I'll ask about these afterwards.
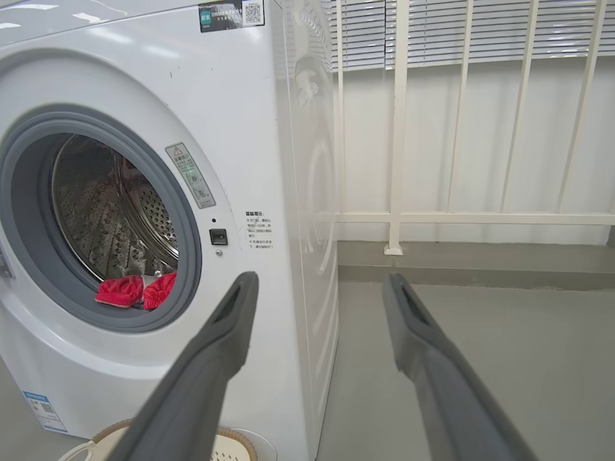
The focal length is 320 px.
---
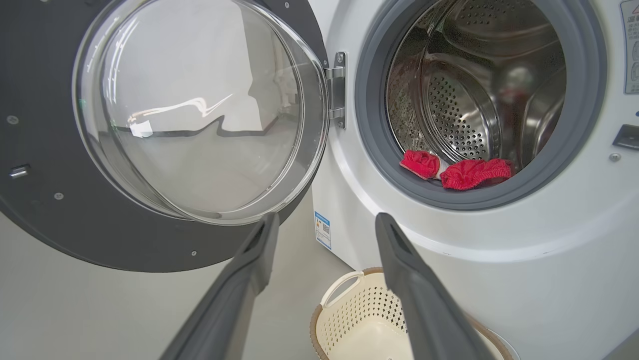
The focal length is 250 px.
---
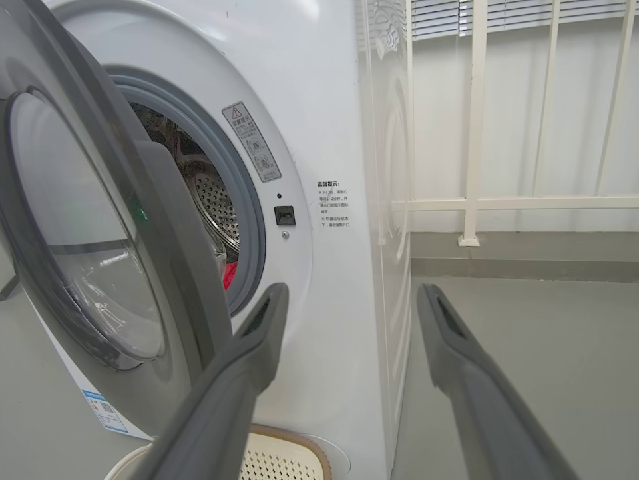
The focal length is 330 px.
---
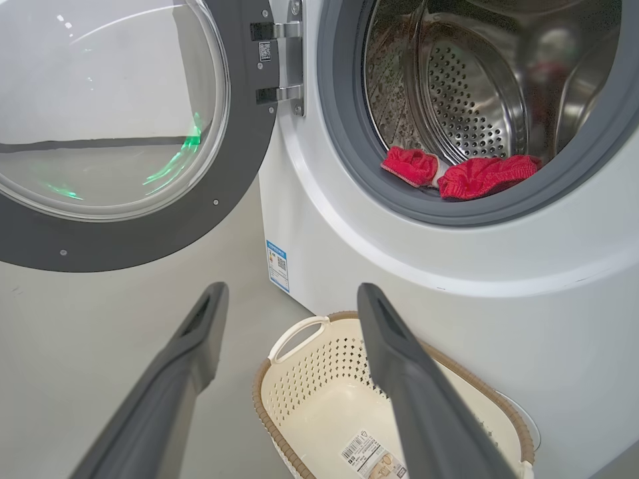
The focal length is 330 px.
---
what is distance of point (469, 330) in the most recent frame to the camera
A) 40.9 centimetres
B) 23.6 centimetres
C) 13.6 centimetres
A) 40.9 centimetres
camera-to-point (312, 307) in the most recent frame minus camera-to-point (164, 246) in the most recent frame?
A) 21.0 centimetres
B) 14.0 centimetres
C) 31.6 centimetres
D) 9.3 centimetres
A) 21.0 centimetres
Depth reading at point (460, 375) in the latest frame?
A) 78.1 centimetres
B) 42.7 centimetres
B) 42.7 centimetres
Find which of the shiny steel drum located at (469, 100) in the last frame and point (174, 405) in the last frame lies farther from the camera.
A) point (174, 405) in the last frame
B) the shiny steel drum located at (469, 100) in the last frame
B) the shiny steel drum located at (469, 100) in the last frame
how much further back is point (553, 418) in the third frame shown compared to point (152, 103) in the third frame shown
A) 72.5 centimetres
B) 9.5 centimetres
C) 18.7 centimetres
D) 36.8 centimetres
C) 18.7 centimetres
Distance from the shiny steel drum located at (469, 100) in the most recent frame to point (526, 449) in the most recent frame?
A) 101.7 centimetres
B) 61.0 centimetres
B) 61.0 centimetres
